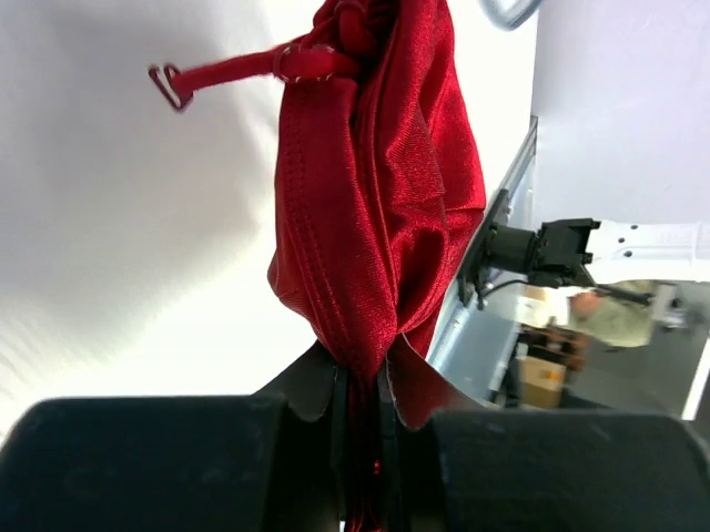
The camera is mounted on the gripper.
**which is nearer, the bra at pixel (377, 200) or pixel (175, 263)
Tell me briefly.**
The bra at pixel (377, 200) sits closer.

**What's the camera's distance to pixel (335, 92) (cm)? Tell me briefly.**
Close to 10.0 centimetres.

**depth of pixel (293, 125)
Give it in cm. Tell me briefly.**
Roughly 10.1 centimetres from the viewpoint.

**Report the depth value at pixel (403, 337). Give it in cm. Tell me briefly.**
The camera is 11.4 centimetres from pixel (403, 337).

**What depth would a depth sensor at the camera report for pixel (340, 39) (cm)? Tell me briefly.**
Pixel (340, 39) sits about 10.7 centimetres away.

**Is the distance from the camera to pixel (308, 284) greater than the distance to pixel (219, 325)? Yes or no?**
No.

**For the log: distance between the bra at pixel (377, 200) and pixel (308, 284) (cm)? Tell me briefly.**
Close to 2.5 centimetres.

